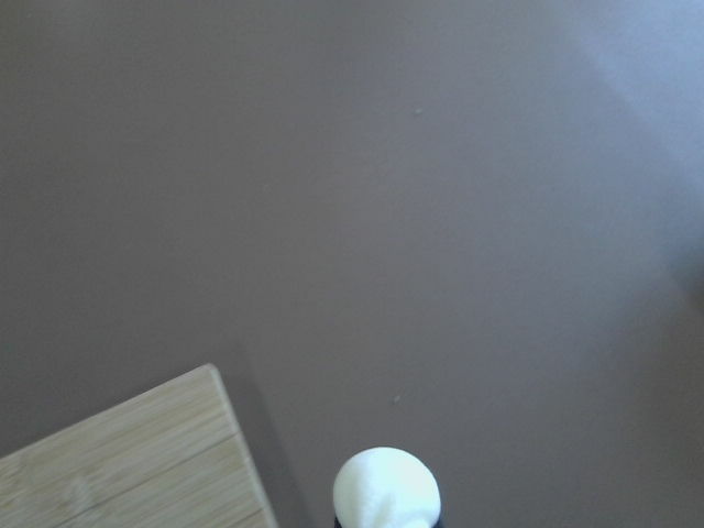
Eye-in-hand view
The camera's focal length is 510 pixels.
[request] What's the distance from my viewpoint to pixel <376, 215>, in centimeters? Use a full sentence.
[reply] The z-distance from the camera to pixel <376, 215> is 30.4 centimeters.
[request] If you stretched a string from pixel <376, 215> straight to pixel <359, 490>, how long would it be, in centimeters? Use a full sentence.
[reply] Pixel <359, 490> lies at a distance from pixel <376, 215> of about 19.4 centimeters.
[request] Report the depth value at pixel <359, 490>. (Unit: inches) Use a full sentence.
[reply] From where the picture was taken, pixel <359, 490> is about 5.2 inches away.
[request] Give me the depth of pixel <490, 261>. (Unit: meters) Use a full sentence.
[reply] The depth of pixel <490, 261> is 0.301 meters.
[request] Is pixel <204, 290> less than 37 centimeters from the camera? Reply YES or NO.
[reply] YES
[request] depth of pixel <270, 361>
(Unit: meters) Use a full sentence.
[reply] The depth of pixel <270, 361> is 0.254 meters.
